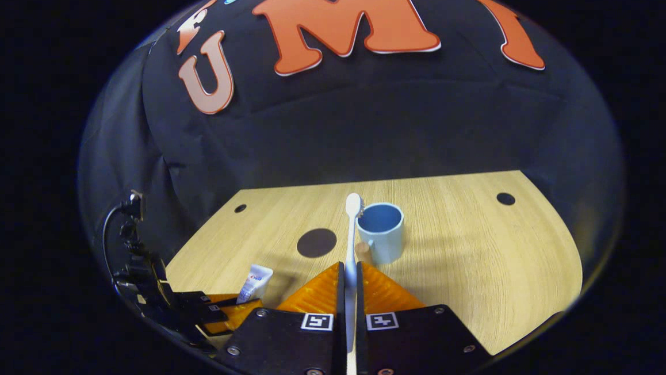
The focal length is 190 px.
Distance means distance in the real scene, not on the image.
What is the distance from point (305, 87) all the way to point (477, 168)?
514 millimetres

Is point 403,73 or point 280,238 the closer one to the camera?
point 403,73

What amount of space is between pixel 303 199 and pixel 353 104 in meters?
0.354

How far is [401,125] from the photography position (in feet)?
1.239

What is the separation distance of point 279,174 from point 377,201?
0.349 meters

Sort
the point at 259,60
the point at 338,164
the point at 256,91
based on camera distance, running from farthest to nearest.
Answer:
the point at 338,164 > the point at 256,91 > the point at 259,60

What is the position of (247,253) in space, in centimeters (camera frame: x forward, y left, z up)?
(41.8, 22.8, -19.6)

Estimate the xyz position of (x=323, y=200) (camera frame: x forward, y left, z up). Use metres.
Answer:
(0.551, 0.029, -0.044)

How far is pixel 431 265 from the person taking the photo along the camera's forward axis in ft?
0.877

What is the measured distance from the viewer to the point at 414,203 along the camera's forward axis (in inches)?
16.89

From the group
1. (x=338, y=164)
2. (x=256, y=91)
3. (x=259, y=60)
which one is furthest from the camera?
(x=338, y=164)

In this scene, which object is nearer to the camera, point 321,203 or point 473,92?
point 473,92

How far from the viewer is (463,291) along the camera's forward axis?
0.195m

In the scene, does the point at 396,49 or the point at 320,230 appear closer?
the point at 396,49

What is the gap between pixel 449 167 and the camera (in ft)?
1.425

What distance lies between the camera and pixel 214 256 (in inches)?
16.79

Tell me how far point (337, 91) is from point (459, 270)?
46.6cm

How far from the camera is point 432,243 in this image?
0.309 meters

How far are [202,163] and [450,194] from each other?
948 millimetres

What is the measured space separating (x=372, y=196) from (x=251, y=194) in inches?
19.34

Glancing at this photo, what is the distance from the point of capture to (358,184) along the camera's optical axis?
568mm

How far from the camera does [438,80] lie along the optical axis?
0.263m

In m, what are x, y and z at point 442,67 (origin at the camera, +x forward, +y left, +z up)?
(0.236, -0.207, 0.266)
